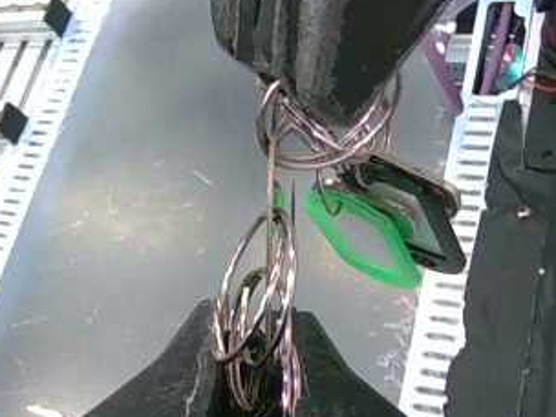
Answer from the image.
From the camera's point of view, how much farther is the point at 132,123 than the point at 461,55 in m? 0.078 m.
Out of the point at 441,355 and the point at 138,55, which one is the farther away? The point at 138,55.
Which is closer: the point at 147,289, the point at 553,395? The point at 553,395.
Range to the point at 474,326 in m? 0.430 m.
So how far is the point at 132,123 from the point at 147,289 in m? 0.151 m.
